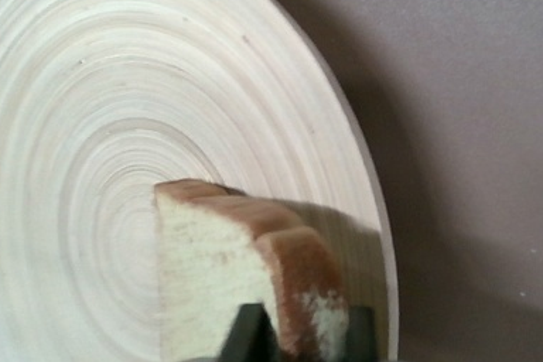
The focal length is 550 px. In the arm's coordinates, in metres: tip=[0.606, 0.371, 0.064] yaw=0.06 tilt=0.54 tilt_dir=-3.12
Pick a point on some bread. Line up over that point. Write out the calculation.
Bread: pixel (242, 279)
Going straight down, the gripper lands at: (398, 275)
Error right in the picture: about -0.018 m
Error up in the picture: about 0.018 m
Picture right, in the arm's axes = (cos(yaw), sin(yaw)) = (cos(0.06), sin(0.06)) = (0.998, 0.060)
Picture up, in the arm's axes = (-sin(yaw), cos(yaw)) = (-0.060, 0.998)
Move = error right * picture right + error up * picture up = -0.018 * (0.998, 0.060) + 0.018 * (-0.060, 0.998) = (-0.019, 0.017) m
Target = tip + move = (0.606, 0.371) + (-0.019, 0.017) = (0.587, 0.388) m
Length of the move = sqrt((-0.019)^2 + 0.017^2) = 0.025 m
Lined up before the move (within 0.02 m)? 0.025 >= 0.02, so no
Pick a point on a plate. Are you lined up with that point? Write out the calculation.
Plate: pixel (72, 137)
Going straight down, the gripper lands at: (398, 275)
Error right in the picture: about -0.166 m
Error up in the picture: about 0.051 m
Picture right, in the arm's axes = (cos(yaw), sin(yaw)) = (cos(0.06), sin(0.06)) = (0.998, 0.060)
Picture up, in the arm's axes = (-sin(yaw), cos(yaw)) = (-0.060, 0.998)
Move = error right * picture right + error up * picture up = -0.166 * (0.998, 0.060) + 0.051 * (-0.060, 0.998) = (-0.169, 0.041) m
Target = tip + move = (0.606, 0.371) + (-0.169, 0.041) = (0.437, 0.412) m
Length of the move = sqrt((-0.169)^2 + 0.041^2) = 0.174 m
Lined up (within 0.02 m)? 0.174 >= 0.02, so no
